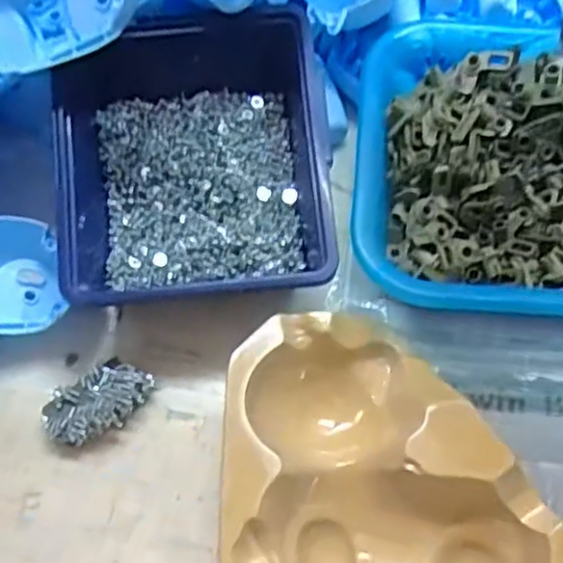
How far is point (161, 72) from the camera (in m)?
0.353
